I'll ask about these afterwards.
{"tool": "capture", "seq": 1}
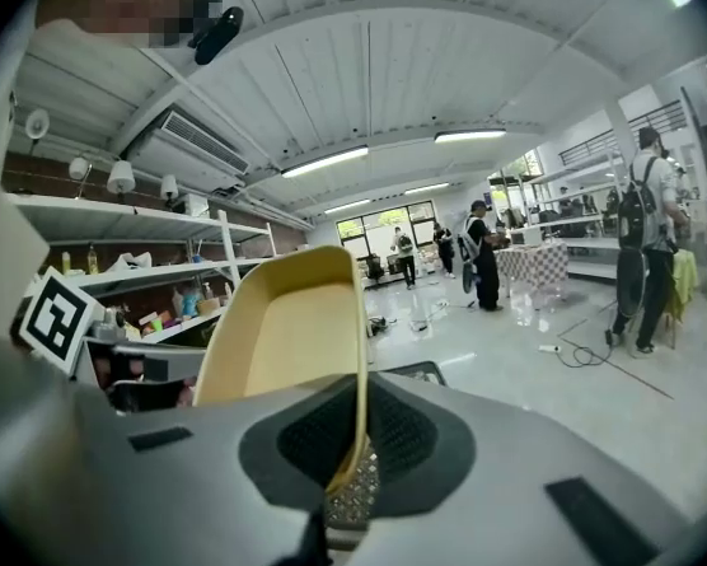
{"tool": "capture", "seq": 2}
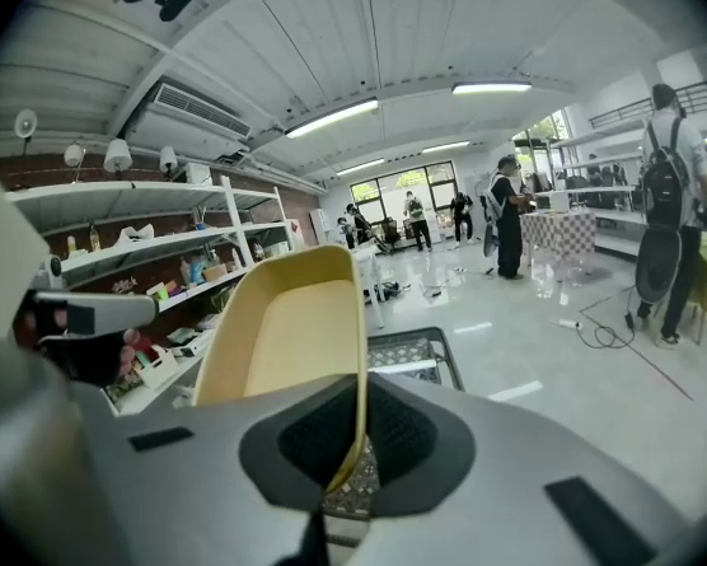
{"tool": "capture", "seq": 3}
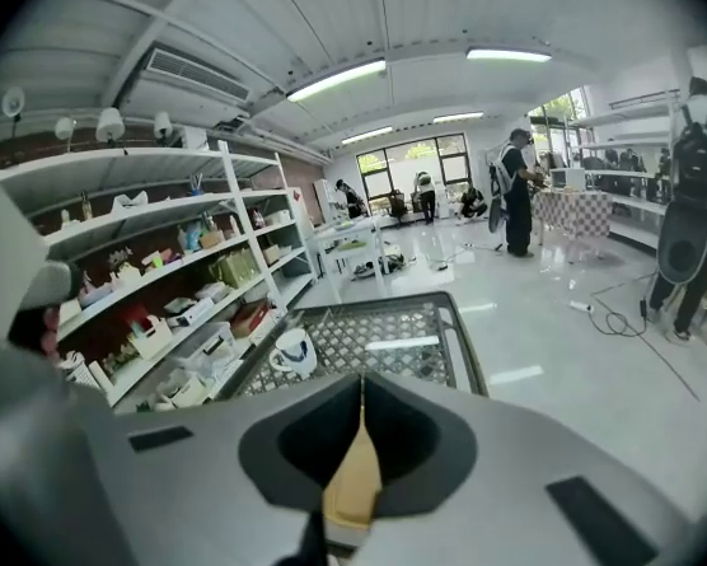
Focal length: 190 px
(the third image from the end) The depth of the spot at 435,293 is 4.0 meters.
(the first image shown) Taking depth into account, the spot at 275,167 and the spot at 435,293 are 3.8 meters apart.
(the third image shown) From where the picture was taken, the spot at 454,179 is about 4.9 meters away.
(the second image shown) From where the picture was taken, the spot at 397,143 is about 3.7 meters away.
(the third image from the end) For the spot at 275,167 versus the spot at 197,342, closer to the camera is the spot at 197,342.
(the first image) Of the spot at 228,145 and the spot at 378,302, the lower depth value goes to the spot at 228,145.
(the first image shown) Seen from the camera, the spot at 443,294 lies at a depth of 3.7 meters.
